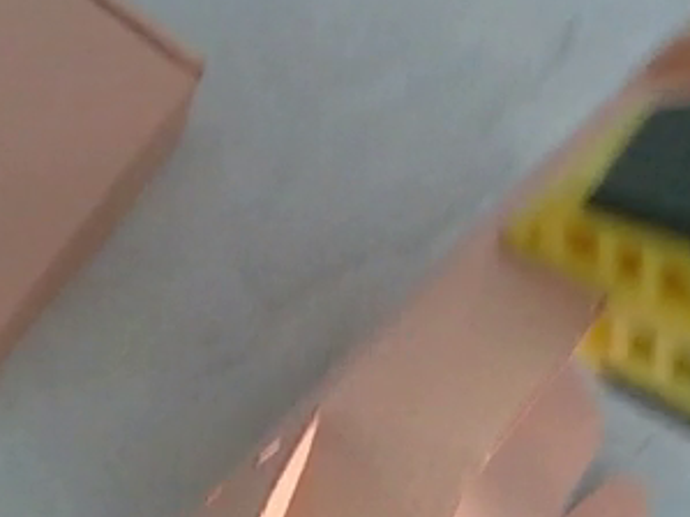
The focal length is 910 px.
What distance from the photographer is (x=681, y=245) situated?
0.160 m

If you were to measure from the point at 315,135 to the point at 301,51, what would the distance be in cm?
4.2

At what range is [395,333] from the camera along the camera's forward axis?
193 mm

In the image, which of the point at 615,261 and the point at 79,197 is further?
the point at 79,197

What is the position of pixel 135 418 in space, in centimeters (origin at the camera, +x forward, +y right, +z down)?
(33.6, -7.9, 6.0)

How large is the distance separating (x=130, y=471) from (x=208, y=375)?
1.94 inches

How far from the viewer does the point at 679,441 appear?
434 millimetres

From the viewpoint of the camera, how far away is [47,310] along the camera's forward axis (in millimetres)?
338

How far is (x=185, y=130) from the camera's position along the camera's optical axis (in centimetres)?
38.9

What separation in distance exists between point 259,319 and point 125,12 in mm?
127

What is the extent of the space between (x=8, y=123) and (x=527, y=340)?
212 millimetres

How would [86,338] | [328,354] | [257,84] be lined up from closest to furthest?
[86,338] → [328,354] → [257,84]

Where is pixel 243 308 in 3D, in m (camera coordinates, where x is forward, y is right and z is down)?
(0.370, -0.041, 0.021)

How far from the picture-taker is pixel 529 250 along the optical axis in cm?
20.0

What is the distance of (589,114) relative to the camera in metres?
0.487

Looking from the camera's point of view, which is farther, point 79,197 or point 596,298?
point 79,197

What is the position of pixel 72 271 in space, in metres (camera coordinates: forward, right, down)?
(0.342, -0.103, 0.005)

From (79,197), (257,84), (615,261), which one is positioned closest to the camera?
(615,261)

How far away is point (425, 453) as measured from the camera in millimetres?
162

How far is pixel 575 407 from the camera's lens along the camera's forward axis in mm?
412

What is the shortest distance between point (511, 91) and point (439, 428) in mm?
332

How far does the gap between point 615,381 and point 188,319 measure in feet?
0.663

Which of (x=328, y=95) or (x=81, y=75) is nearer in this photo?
(x=81, y=75)
